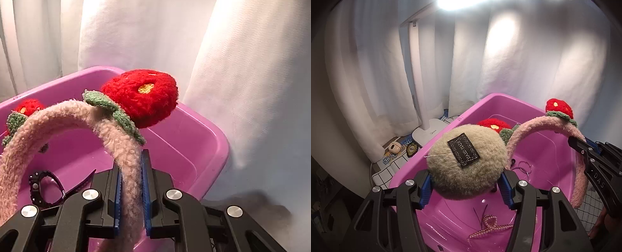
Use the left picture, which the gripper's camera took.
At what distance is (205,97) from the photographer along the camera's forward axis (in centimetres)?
23.0

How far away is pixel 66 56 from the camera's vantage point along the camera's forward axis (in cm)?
39.1

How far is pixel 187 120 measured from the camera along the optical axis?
0.251 meters

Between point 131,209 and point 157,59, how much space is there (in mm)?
265

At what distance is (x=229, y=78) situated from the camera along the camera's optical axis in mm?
185

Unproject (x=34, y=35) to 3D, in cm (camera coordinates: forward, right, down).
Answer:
(34.8, -27.2, -20.4)

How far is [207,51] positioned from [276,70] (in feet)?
0.274

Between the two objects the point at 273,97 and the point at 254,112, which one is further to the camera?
the point at 254,112

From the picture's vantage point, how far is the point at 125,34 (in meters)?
0.265

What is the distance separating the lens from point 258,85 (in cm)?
16.0

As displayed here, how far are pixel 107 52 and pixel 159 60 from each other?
0.282ft

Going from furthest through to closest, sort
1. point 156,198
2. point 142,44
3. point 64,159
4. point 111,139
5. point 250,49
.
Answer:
point 64,159 → point 142,44 → point 250,49 → point 111,139 → point 156,198

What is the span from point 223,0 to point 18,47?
0.410 meters

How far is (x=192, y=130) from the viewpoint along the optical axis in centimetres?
25.1

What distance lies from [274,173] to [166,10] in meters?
0.296

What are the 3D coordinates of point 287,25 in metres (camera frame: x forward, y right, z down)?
(0.113, 0.108, -0.075)

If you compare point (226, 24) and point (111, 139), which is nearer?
point (111, 139)

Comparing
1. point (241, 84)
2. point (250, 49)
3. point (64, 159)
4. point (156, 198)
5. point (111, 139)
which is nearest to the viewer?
point (156, 198)

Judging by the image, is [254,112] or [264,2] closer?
[264,2]

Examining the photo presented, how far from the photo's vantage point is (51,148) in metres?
0.303

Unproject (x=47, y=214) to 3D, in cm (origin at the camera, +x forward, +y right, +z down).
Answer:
(6.7, -4.4, 3.9)

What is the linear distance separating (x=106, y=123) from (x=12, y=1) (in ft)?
1.213

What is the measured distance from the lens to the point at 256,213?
1.024 ft
